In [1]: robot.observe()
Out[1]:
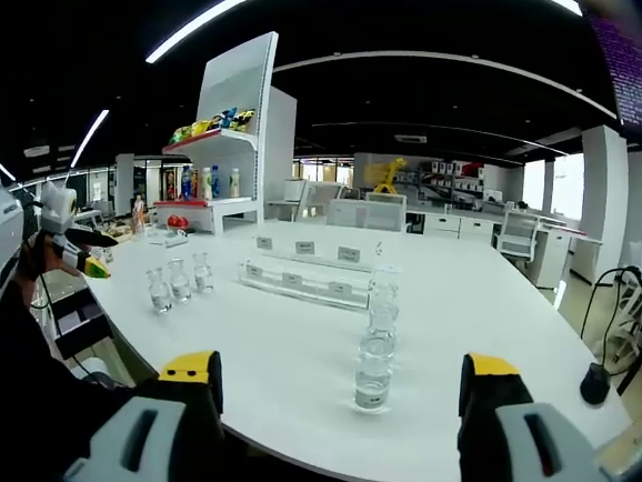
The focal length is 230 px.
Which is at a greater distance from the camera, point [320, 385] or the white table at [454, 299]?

the white table at [454, 299]

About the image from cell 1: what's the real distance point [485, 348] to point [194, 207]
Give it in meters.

about 1.329 metres

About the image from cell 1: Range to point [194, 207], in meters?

about 1.133 metres

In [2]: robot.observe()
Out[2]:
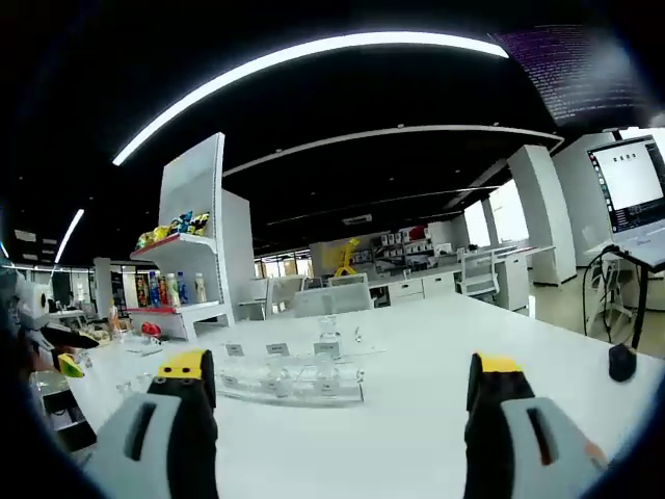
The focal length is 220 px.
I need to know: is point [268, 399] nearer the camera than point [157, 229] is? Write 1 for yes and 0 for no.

1

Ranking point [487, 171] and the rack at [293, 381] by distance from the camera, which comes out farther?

point [487, 171]

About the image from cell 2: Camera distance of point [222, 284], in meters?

about 1.169 metres

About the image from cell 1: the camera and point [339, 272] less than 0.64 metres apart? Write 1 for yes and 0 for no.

1

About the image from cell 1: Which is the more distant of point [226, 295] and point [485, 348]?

point [226, 295]

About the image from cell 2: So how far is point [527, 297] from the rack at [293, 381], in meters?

about 3.241 metres

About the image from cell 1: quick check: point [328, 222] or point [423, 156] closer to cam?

point [328, 222]

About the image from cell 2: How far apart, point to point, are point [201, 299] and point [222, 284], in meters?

about 0.173 metres

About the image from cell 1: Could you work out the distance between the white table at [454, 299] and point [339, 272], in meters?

about 0.290 metres

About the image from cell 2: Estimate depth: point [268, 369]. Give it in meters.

about 0.388 metres

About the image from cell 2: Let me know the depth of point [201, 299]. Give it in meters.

about 1.086 metres

